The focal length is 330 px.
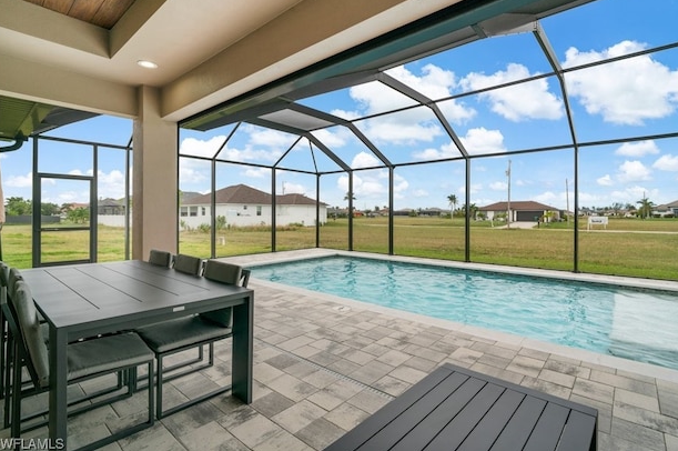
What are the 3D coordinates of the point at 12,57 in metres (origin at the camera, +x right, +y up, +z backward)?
(-3.45, 1.78, -3.54)

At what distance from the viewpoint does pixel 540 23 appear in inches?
147

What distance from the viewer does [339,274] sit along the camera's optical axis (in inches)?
307

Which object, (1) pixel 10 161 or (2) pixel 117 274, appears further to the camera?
(1) pixel 10 161

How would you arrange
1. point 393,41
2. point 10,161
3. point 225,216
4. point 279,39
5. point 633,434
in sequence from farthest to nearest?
point 225,216, point 10,161, point 279,39, point 393,41, point 633,434

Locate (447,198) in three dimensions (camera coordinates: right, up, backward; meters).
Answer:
(3.80, 0.95, -11.57)

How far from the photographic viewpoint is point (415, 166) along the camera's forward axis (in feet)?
26.6

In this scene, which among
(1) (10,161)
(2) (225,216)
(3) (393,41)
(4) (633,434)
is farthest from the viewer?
(2) (225,216)

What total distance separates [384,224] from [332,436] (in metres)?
7.99

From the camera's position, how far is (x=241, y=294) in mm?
2163

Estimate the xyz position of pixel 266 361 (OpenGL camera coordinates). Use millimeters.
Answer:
(-593, -1120, -2769)

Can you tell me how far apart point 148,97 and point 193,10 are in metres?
2.23

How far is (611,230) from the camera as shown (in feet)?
31.3

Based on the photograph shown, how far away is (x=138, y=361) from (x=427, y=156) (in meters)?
7.17

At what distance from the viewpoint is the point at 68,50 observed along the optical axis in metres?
3.40

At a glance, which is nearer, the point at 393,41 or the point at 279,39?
the point at 393,41

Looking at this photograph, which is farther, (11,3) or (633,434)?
(11,3)

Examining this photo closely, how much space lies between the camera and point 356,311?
4.16m

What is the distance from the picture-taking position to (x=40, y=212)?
6.16 m

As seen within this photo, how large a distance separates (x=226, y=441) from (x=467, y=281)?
5.70 m

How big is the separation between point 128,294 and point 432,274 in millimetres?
6109

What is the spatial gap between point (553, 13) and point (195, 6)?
3.57 metres

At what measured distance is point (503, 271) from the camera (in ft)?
21.2
